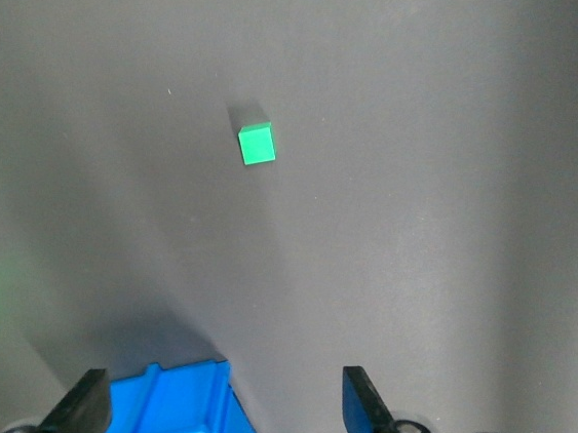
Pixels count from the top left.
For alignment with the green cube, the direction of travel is right.
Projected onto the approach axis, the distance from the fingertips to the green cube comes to 296 millimetres.
